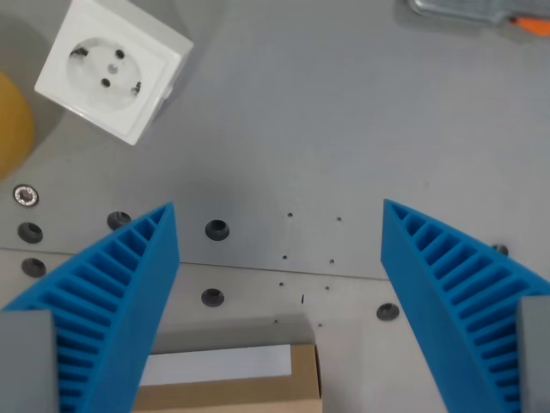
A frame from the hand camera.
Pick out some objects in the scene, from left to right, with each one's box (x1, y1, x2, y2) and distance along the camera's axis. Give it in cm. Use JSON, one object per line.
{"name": "yellow round object", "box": [0, 72, 34, 180], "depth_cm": 32.2}
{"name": "white power socket", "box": [35, 0, 193, 145], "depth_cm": 29.8}
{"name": "brown cardboard box", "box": [133, 345, 322, 413], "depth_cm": 38.0}

